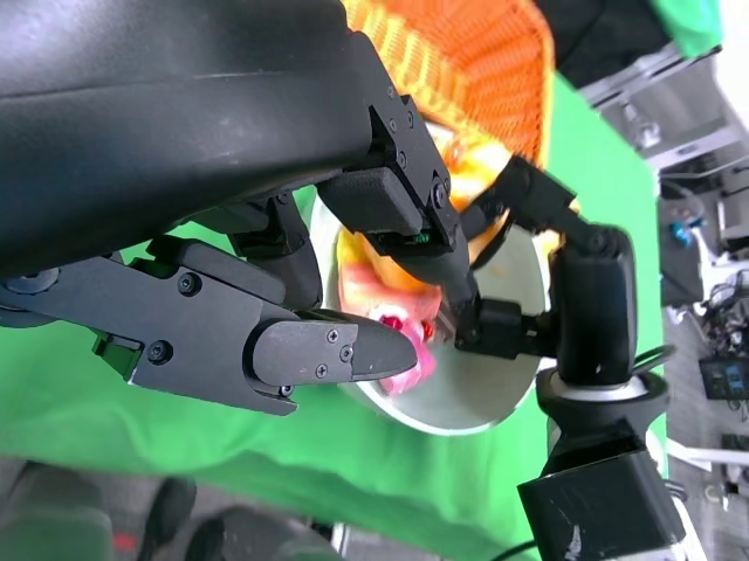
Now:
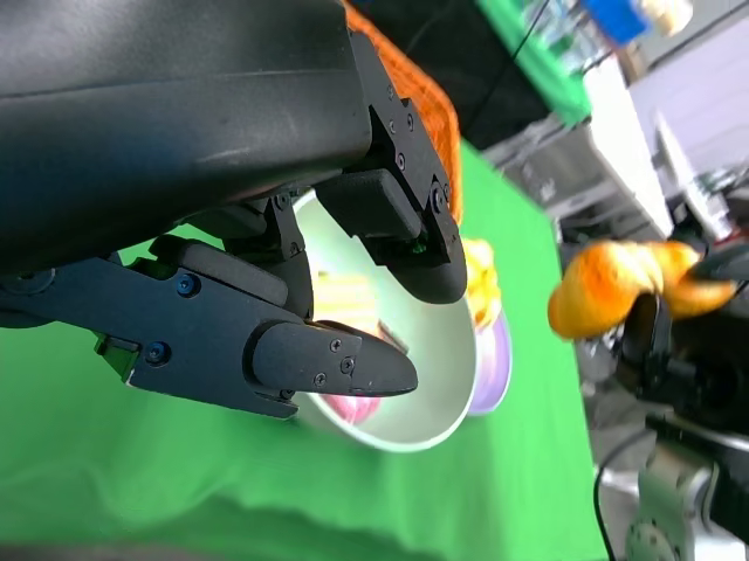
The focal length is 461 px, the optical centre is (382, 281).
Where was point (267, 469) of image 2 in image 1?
[305, 427]
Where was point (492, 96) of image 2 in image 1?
[598, 21]
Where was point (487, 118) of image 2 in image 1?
[589, 48]
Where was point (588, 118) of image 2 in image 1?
[716, 49]
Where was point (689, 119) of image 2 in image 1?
out of view
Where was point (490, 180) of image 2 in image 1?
[588, 120]
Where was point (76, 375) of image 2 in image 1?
hidden
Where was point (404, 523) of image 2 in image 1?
[448, 493]
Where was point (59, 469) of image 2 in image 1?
[93, 411]
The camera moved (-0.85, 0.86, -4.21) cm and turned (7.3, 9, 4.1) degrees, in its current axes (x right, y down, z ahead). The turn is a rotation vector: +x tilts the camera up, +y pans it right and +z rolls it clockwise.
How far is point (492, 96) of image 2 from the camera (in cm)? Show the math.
In image 1: (598, 21)
Lens distortion: small
Corrected for the turn = (598, 21) rotated by (-7.3, -9, -4.1) degrees = (491, 94)
Parallax in y = 94 - 96 = -2 px, too small to triangulate
Depth by eye ≈ 108.2 cm
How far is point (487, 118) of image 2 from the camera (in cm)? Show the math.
In image 1: (589, 48)
Lens distortion: small
Corrected for the turn = (589, 48) rotated by (-7.3, -9, -4.1) degrees = (486, 117)
Parallax in x = 486 - 487 = -1 px, too small to triangulate
Depth by eye ≈ 114.1 cm
